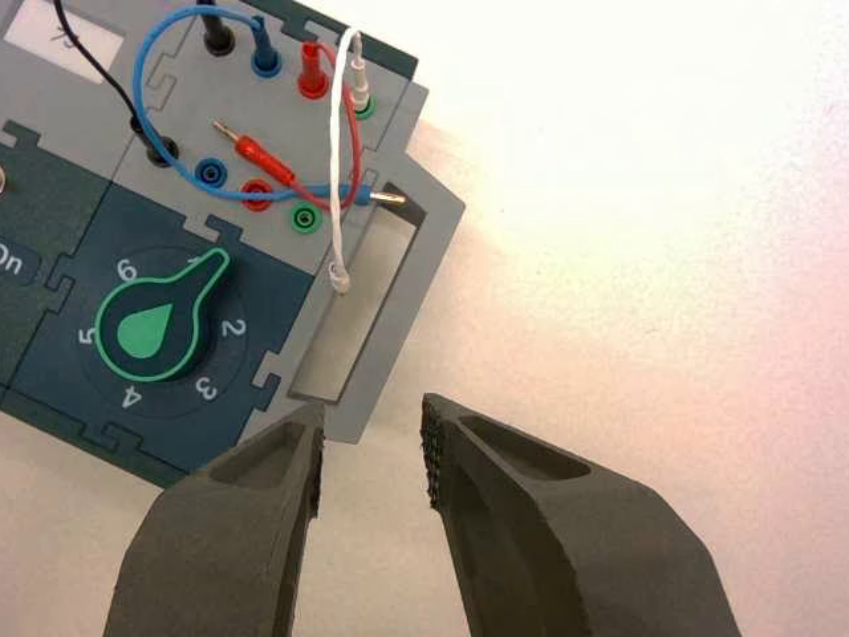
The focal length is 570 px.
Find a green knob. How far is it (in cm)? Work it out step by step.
Position in the image: (151, 325)
Edge pixels: (154, 278), (189, 368)
Span in the image = √((189 − 154)² + (368 − 278)²) = 97 px
Physical span ≈ 3.8 cm
Distance from the camera = focal length × physical span / span in the image = 570 × 3.8 / 97 = 22.3 cm
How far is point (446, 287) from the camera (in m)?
0.333
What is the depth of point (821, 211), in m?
0.339
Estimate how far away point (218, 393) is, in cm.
24.1
